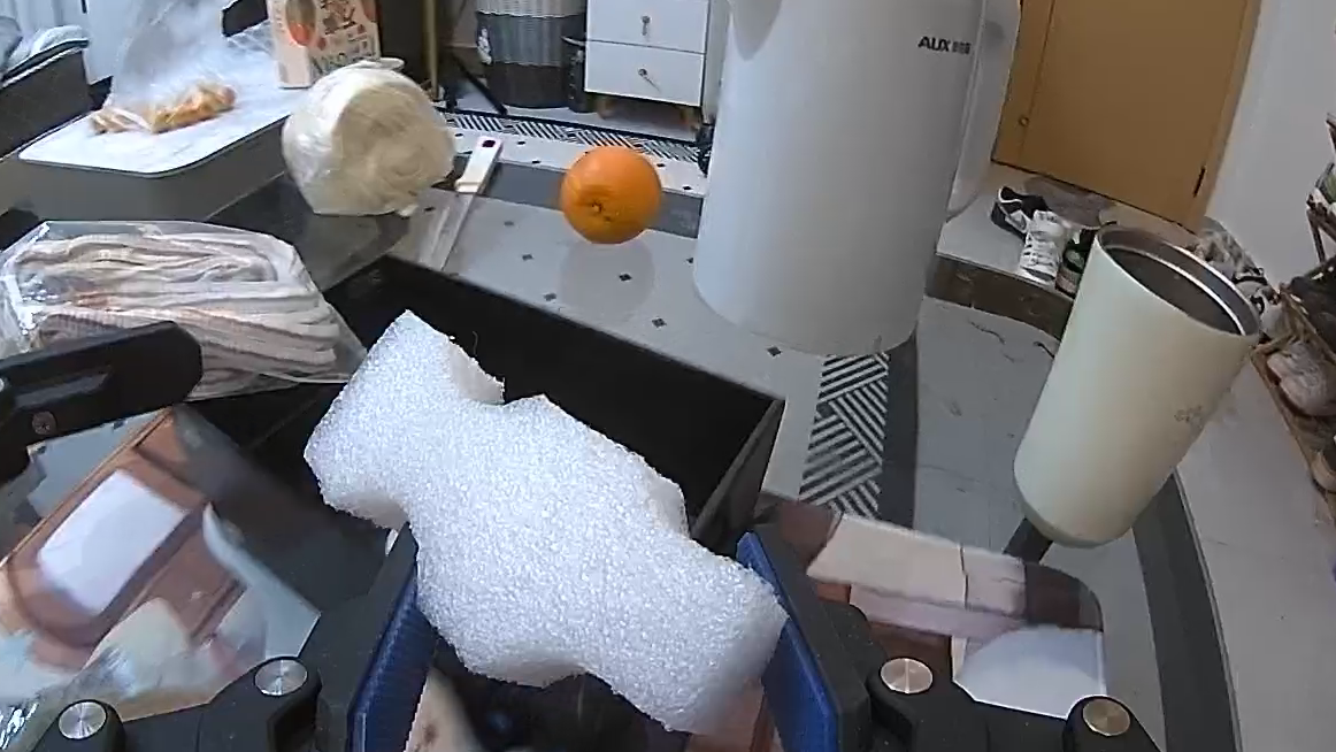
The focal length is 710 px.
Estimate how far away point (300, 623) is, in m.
0.225
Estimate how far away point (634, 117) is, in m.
2.001
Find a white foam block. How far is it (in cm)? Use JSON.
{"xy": [562, 560], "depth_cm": 9.5}
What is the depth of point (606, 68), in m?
1.896
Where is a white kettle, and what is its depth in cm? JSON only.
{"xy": [869, 52], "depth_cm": 27.9}
